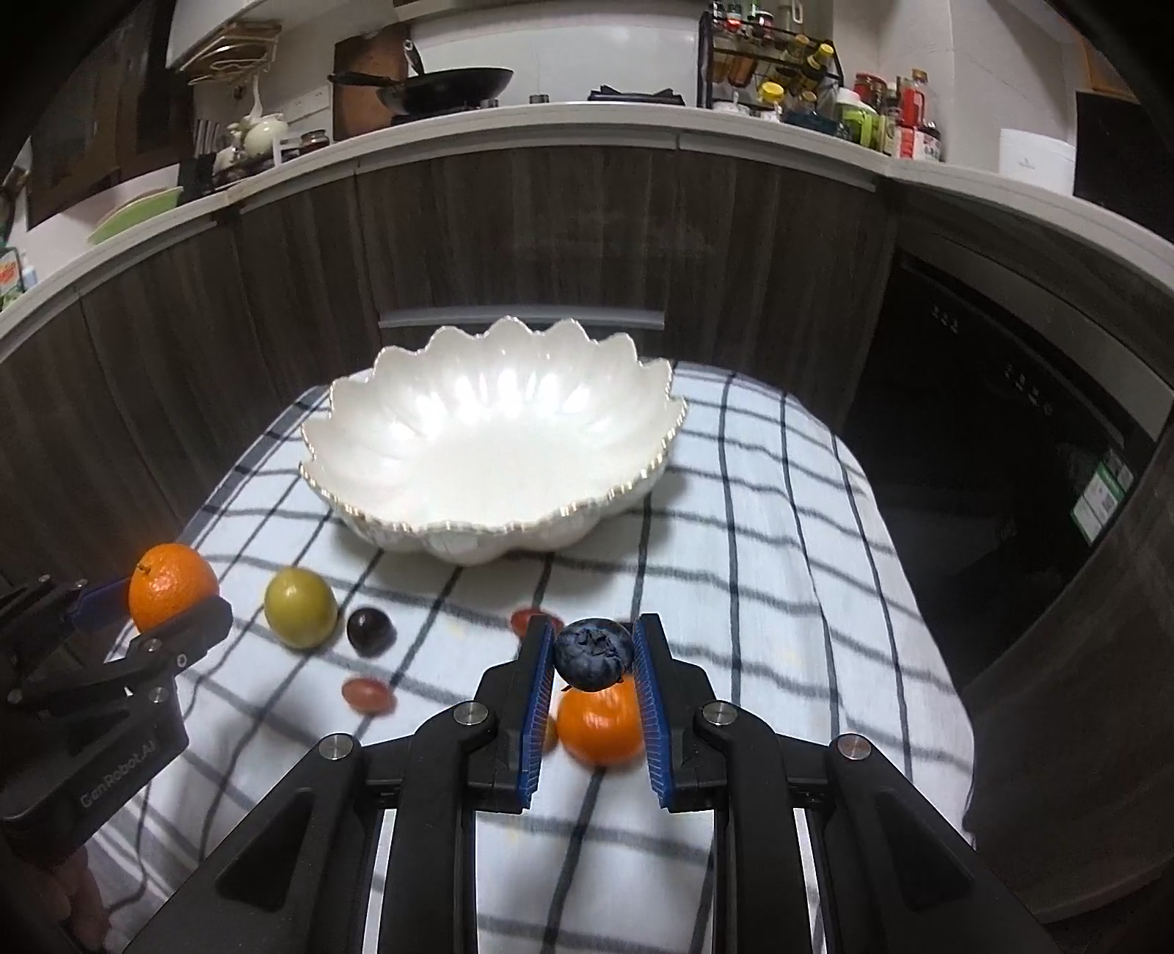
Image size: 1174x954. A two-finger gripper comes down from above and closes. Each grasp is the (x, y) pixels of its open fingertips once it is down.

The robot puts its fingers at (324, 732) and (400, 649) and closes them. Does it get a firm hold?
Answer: Yes

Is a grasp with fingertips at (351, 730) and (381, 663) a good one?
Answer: Yes

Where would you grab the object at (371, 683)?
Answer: [[363, 729], [376, 666]]

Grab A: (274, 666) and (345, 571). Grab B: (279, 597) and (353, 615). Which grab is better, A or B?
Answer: B

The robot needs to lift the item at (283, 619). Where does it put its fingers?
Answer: [[269, 652], [346, 583]]

